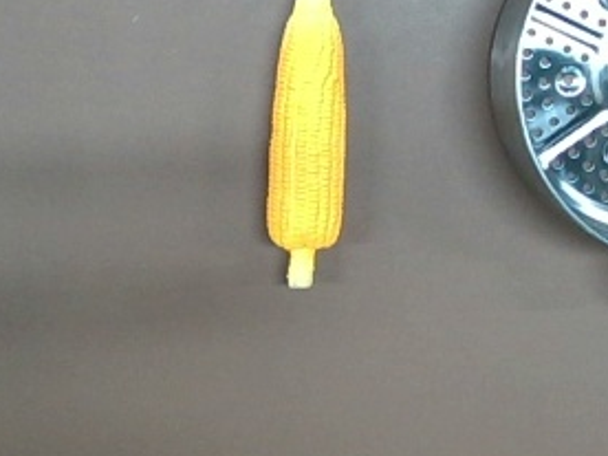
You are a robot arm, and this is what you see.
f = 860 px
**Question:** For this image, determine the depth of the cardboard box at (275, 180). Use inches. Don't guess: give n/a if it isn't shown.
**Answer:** n/a

**Question:** i need the depth for the spot at pixel (536, 199)
Use inches.
**Answer:** 23.4 inches.

